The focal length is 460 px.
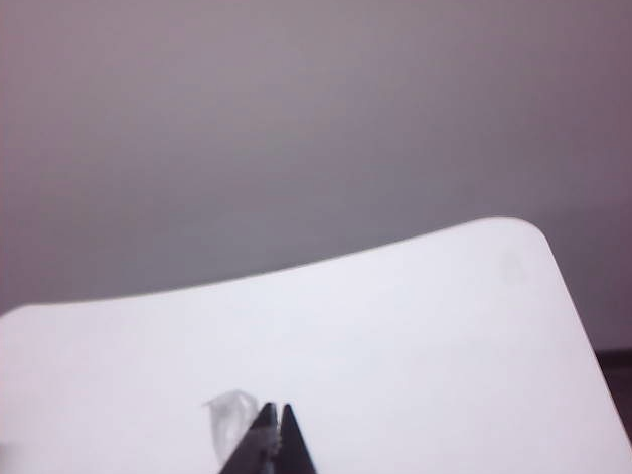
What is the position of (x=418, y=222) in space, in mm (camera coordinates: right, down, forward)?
(193, -27, 864)

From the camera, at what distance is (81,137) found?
2.903 feet

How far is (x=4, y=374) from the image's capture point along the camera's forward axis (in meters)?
0.538

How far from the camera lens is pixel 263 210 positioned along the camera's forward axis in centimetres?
91.3

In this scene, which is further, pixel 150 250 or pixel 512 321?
pixel 150 250

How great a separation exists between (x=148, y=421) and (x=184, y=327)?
0.114 m

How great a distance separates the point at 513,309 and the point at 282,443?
329 mm

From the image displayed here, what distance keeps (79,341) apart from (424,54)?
2.005ft

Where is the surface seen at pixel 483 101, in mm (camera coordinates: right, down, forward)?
(261, -212, 713)

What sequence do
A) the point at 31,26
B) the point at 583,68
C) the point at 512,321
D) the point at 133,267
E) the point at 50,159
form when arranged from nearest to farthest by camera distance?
the point at 512,321, the point at 583,68, the point at 31,26, the point at 50,159, the point at 133,267

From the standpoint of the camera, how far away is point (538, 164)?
2.483ft

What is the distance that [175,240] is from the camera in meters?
1.000

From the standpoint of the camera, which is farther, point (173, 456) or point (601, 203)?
point (601, 203)

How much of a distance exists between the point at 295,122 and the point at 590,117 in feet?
1.523

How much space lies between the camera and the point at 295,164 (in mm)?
837

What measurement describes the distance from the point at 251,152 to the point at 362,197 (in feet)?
0.730

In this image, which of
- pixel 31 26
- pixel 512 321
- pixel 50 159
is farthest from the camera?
pixel 50 159

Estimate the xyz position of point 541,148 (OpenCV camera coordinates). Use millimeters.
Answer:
(366, -143, 741)

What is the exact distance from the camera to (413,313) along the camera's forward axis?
40.5 centimetres

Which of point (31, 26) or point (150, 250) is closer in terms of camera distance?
point (31, 26)

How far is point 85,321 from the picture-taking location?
57.7cm

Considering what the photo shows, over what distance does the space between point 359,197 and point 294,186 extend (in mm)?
125

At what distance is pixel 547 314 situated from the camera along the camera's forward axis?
1.156 feet
